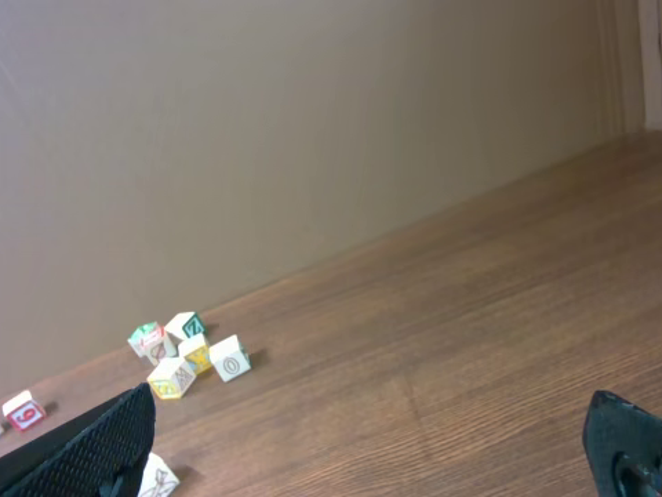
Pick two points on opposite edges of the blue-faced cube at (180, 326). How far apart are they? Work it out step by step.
Physical size ≈ 4.0 cm
Endpoints: (168, 331), (200, 319)
Apparent size = √((200 - 168)² + (331 - 319)²) = 34 px
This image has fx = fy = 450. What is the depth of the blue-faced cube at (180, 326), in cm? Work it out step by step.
Depth = focal length · physical size / apparent size = 450 · 4.0 / 34 = 52.9 cm
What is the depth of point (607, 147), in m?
0.662
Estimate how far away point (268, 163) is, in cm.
58.8
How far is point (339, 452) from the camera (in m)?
0.330
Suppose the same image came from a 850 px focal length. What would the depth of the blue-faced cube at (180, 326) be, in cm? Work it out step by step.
Depth = focal length · physical size / apparent size = 850 · 4.0 / 34 = 100.0 cm
